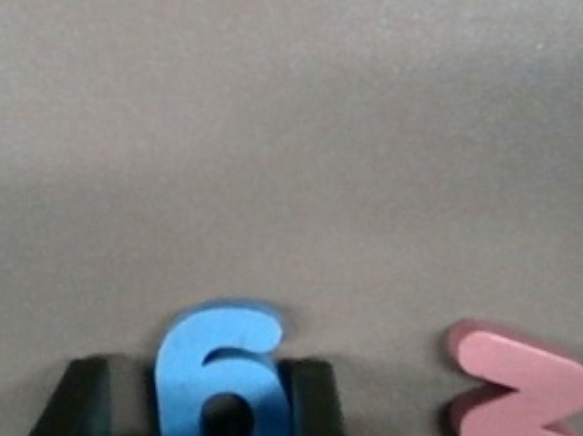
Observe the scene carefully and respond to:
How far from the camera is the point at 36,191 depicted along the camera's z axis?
0.511 ft

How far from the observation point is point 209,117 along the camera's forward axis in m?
0.155

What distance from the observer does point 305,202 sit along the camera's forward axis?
0.520 ft

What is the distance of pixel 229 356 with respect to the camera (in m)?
0.156

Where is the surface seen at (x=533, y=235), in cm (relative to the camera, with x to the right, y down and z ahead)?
(4.5, 0.3, 16.2)

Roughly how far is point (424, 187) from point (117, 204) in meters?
0.057

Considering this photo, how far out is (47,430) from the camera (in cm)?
13.5

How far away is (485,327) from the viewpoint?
0.160m

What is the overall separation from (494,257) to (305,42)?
53 mm

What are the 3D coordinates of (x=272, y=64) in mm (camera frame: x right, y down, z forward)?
(-3, -28, 155)

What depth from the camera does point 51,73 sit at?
0.153 meters

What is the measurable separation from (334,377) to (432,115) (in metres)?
0.052

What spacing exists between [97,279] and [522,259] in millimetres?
79

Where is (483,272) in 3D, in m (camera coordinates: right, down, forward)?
(0.035, 0.010, 0.162)

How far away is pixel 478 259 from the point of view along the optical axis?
16.2 centimetres

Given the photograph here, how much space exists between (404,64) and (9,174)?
2.98 inches

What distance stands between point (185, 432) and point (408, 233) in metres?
0.054

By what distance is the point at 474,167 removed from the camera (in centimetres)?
15.9
